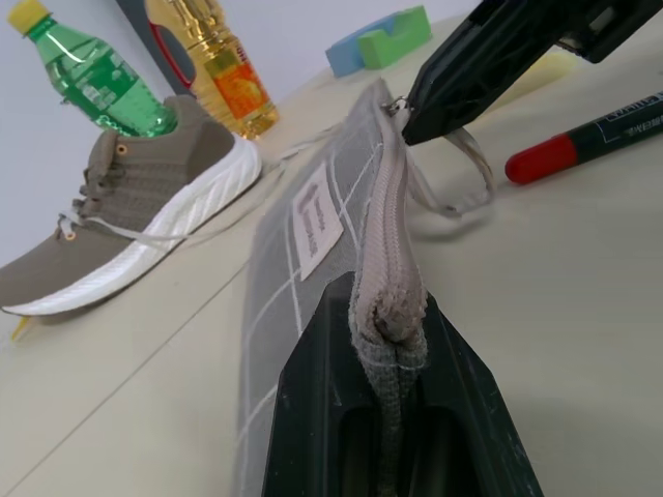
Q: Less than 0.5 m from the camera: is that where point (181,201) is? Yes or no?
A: yes
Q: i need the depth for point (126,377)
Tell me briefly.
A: 0.239 m, roughly.
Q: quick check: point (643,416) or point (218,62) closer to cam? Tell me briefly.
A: point (643,416)
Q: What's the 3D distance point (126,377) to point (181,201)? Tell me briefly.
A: About 0.178 m.
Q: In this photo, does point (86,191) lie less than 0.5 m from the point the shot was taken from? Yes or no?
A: yes
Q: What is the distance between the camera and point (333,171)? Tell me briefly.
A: 0.175 m from the camera.
